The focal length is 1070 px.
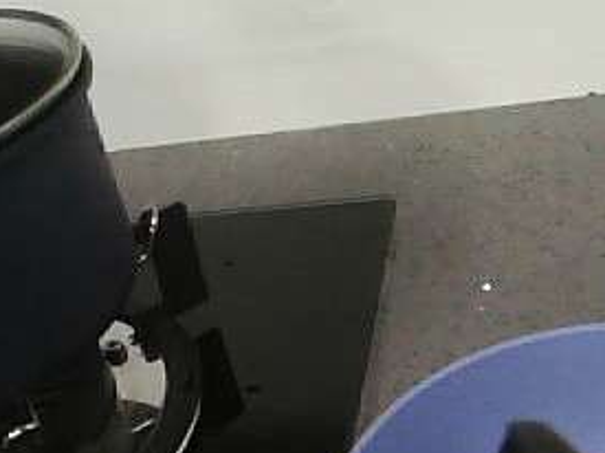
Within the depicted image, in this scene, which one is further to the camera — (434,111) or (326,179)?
(434,111)

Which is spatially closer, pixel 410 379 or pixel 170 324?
pixel 410 379

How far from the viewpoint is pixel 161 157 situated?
0.650 metres

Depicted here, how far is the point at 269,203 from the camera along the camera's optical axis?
57.2cm

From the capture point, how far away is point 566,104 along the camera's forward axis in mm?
596

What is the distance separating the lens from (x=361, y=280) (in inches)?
19.08

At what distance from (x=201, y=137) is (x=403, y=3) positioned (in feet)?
0.501

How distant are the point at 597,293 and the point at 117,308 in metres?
0.198

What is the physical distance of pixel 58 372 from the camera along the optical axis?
35.6cm

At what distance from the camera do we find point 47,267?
342 millimetres

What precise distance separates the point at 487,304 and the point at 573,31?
0.205m

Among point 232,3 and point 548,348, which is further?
point 232,3

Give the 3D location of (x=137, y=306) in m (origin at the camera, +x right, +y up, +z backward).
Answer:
(-0.071, -0.035, -0.467)

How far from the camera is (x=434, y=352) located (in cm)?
43.4

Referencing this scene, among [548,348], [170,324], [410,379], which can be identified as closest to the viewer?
[548,348]

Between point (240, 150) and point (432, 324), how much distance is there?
223 millimetres

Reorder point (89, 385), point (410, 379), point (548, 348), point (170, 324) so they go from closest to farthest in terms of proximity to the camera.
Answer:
point (548, 348), point (89, 385), point (410, 379), point (170, 324)

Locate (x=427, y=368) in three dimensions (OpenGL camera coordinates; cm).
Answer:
(5.0, -5.6, -42.7)

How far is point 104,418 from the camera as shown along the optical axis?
0.413 meters

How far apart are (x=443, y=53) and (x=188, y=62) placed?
0.151 meters

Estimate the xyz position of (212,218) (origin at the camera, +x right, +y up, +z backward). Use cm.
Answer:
(-4.7, 0.4, -55.9)

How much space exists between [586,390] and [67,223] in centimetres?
17.1

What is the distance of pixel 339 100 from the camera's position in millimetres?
635
